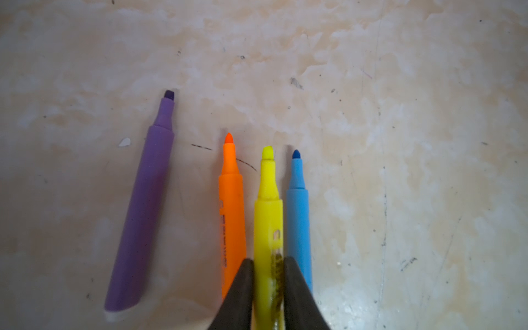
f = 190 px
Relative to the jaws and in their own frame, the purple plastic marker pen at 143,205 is 7 centimeters to the left, 2 centimeters up and 2 centimeters forward.
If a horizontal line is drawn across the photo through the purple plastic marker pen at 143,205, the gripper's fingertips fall below it.
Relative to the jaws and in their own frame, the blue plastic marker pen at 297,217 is 2 centimeters to the right, 1 centimeter up and 3 centimeters forward.
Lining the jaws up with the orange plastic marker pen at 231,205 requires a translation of 2 centimeters to the left and 2 centimeters up.
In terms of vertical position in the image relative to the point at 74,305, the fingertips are further up.
